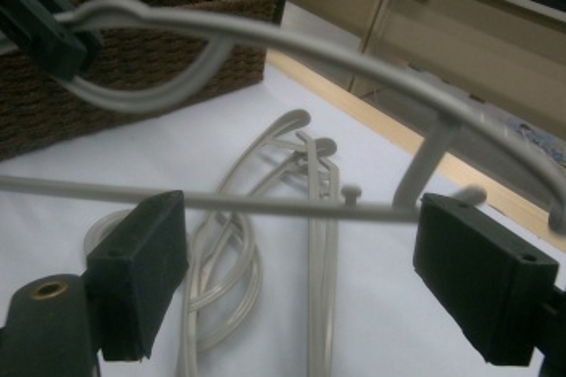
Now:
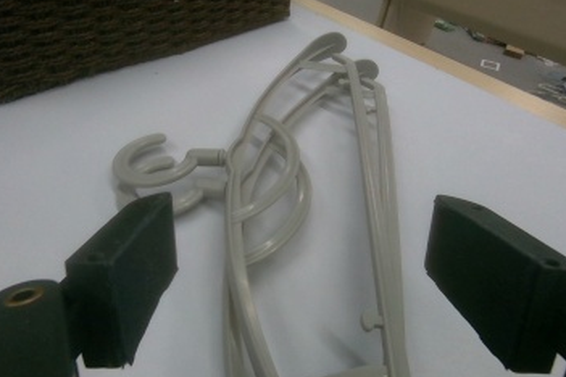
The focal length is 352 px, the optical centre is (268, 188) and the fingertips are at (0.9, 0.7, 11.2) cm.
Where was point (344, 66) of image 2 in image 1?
[305, 145]
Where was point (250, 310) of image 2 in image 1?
out of view
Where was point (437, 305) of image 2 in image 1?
[361, 373]
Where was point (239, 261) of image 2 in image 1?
[191, 348]
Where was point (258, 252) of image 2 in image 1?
[211, 337]
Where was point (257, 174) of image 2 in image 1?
[216, 257]
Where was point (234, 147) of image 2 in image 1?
[198, 229]
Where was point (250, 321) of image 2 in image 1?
out of view
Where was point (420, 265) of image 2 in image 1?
[350, 342]
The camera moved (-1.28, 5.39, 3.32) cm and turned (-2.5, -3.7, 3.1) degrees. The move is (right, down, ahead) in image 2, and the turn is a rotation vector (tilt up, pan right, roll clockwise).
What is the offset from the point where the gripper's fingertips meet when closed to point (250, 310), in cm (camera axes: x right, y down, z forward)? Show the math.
Same point in image 1: out of view, so can't triangulate
Depth by eye ≈ 17.3 cm
Right of the camera = (x - centre x) · depth / focal length = (250 - 268) · 17.3 / 352 = -0.9 cm
Down from the camera = (y - centre y) · depth / focal length = (310 - 188) · 17.3 / 352 = 6.0 cm
Offset = (right, down, depth) - fingertips = (-0.9, 6.0, 17.3) - (0.9, 0.7, 11.2) = (-1.8, 5.3, 6.1) cm
Would closing now pinch that exact spot? no
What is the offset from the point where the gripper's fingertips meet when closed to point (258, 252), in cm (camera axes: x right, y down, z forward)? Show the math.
Same point in image 1: (211, 337)
Lens distortion: small
Without the rotation = (211, 337) rotated by (2.5, 3.7, -3.1) degrees = (242, 320)
Shift in y = 320 - 252 = 68 px
Pixels from centre = 320 - 188 = 132 px
Depth = (focal length · move down - pixels from centre · move ahead) / shift = (352 · 5.39 - 132 · 3.32) / 68 = (1897.28 - 438.24) / 68 = 1459.04 / 68 = 21.5 cm
Right of the camera = (x - centre x) · depth / focal length = (258 - 268) · 21.5 / 352 = -0.6 cm
Down from the camera = (y - centre y) · depth / focal length = (252 - 188) · 21.5 / 352 = 3.9 cm
Offset = (right, down, depth) - fingertips = (-0.6, 3.9, 21.5) - (0.9, 0.7, 11.2) = (-1.5, 3.2, 10.3) cm
Would closing now pinch that exact spot? no
